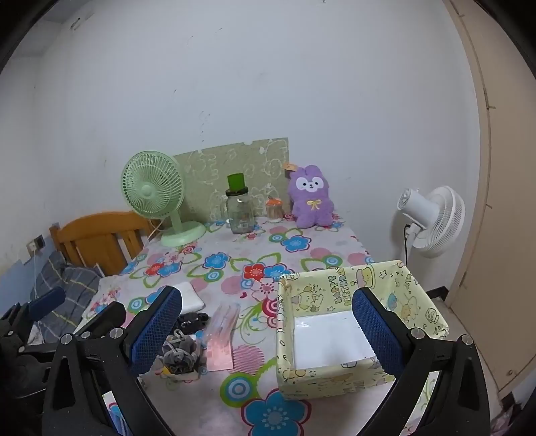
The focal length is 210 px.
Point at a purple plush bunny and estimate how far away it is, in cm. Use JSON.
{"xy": [313, 208], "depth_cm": 63.0}
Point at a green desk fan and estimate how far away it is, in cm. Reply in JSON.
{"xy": [151, 179], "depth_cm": 51.0}
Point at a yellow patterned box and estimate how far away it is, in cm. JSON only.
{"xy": [315, 292], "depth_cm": 29.5}
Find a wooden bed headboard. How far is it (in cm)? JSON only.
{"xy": [95, 233], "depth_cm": 80.7}
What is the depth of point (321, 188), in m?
0.649
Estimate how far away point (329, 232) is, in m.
0.608
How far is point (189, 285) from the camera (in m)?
0.423
